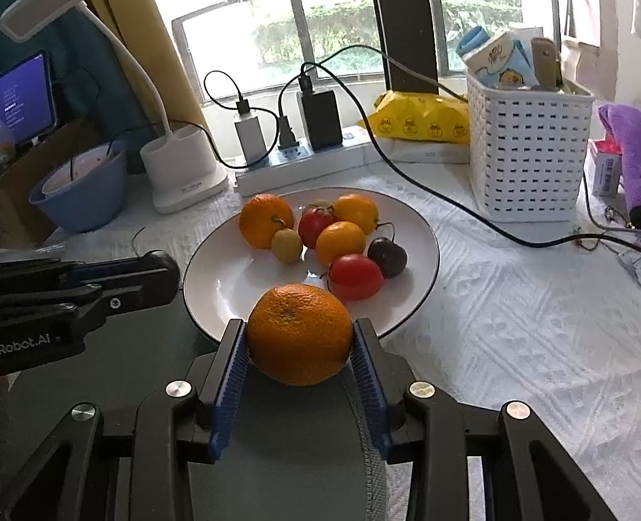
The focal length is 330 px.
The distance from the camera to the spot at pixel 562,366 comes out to 14.9 cm.
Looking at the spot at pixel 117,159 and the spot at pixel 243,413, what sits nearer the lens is the spot at pixel 243,413.
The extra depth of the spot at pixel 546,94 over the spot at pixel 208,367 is 8.4 cm.
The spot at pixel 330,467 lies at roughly 14.2 cm from the camera.
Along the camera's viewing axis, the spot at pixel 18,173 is 31.2 cm out.
